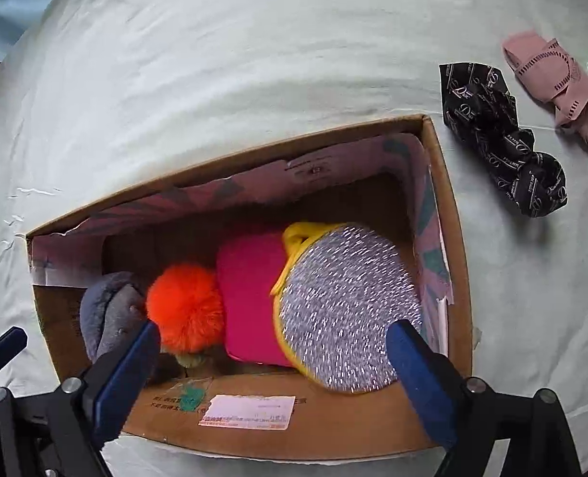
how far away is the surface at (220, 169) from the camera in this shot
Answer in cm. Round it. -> approximately 14 centimeters
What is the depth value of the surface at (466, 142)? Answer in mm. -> approximately 173 millimeters
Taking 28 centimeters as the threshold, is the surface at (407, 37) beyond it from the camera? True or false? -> false
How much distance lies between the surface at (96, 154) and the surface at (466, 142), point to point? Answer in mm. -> approximately 351 millimeters
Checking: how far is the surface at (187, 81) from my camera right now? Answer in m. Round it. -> approximately 0.23 meters
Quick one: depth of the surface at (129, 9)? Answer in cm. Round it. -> approximately 25 centimeters
